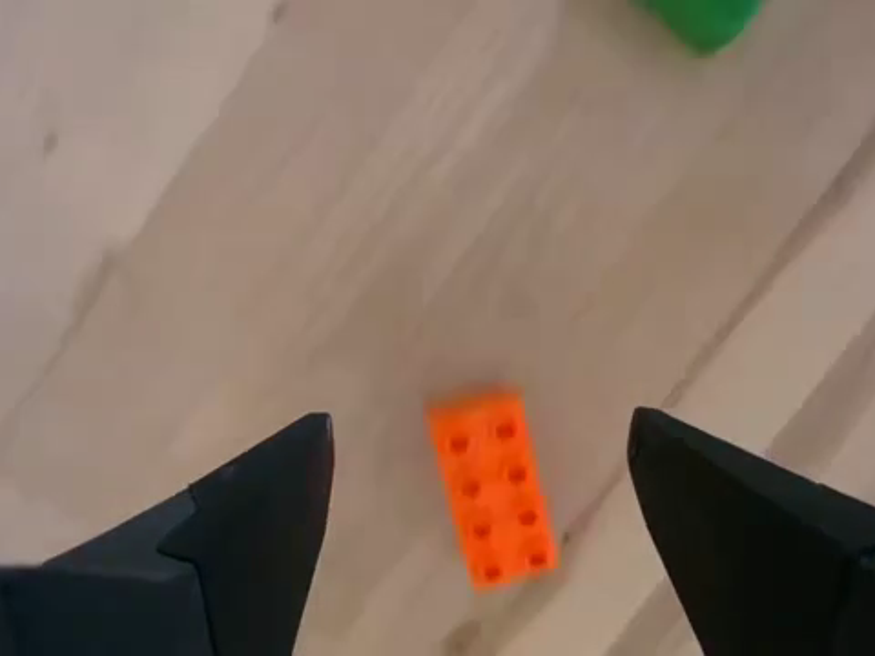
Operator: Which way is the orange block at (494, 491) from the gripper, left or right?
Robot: right
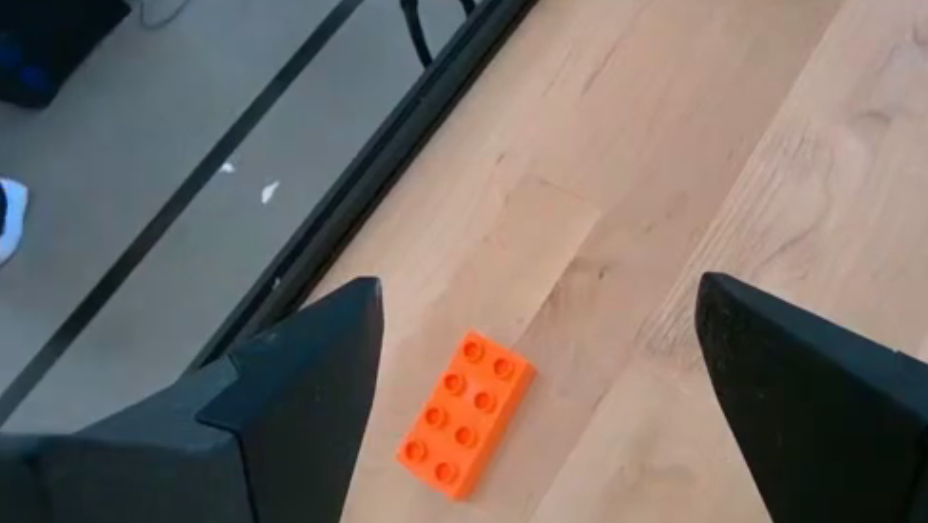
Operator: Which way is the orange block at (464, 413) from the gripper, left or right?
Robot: left
